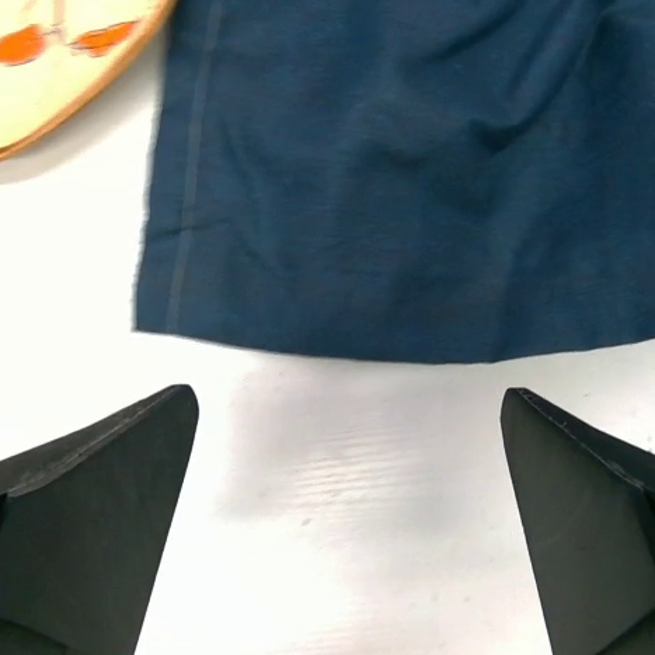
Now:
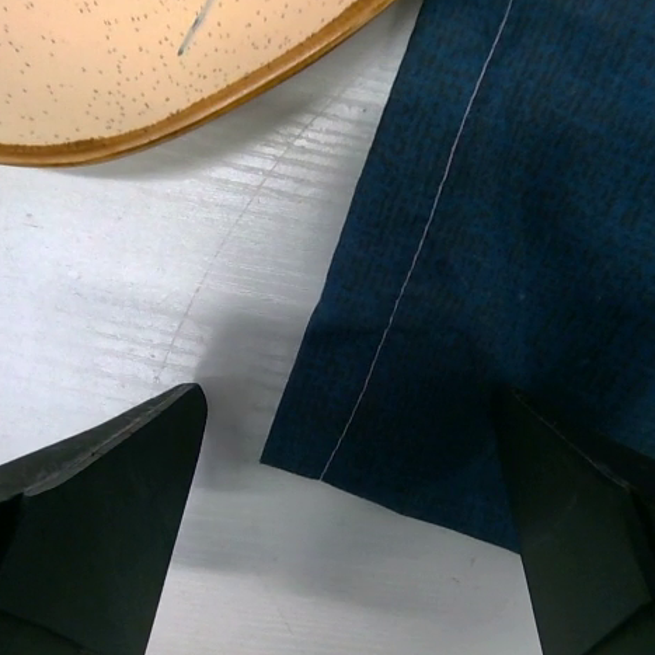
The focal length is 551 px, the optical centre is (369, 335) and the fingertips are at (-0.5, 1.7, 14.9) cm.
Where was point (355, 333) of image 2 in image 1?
[166, 234]
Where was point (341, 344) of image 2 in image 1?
[160, 243]
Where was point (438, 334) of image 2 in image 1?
[215, 225]
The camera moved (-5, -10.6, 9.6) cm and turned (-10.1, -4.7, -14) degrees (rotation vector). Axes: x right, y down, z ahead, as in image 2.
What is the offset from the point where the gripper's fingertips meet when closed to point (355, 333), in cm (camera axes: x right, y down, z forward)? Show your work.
In image 1: (166, 234)
Lens distortion: small
Without the rotation = (166, 234) rotated by (10.1, 4.7, 14) degrees = (249, 91)
Parallax in y = 91 - 333 = -242 px
Pixels from centre = 91 - 335 = -244 px
Depth = (focal length * move down - pixels from centre * move ahead) / parallax = (551 * (-10.6) - (-244) * 9.6) / (-242) = (-5840.6 - (-2342.4)) / (-242) = -3498.2 / (-242) = 14.5 cm
Right of the camera = (x - centre x) * depth / focal length = (355 - 369) * 14.5 / 551 = -0.4 cm
Down from the camera = (y - centre y) * depth / focal length = (333 - 335) * 14.5 / 551 = -0.1 cm
From the fingertips = (right, down, depth) - fingertips = (-0.4, -0.1, 14.5) - (-0.5, 1.7, 14.9) = (0.1, -1.8, -0.4) cm
Between the fingers? maybe
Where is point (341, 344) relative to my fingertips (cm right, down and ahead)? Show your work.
In image 1: (160, 243)
Lens distortion: small
Without the rotation = (160, 243) rotated by (10.1, 4.7, 14) degrees = (241, 99)
Parallax in y = 99 - 344 = -245 px
Pixels from centre = 99 - 335 = -236 px
Depth = (focal length * move down - pixels from centre * move ahead) / parallax = (551 * (-10.6) - (-236) * 9.6) / (-245) = (-5840.6 - (-2265.6)) / (-245) = -3575 / (-245) = 14.6 cm
Right of the camera = (x - centre x) * depth / focal length = (341 - 369) * 14.6 / 551 = -0.7 cm
Down from the camera = (y - centre y) * depth / focal length = (344 - 335) * 14.6 / 551 = 0.2 cm
From the fingertips = (right, down, depth) - fingertips = (-0.7, 0.2, 14.6) - (-0.5, 1.7, 14.9) = (-0.2, -1.5, -0.3) cm
Between the fingers? maybe
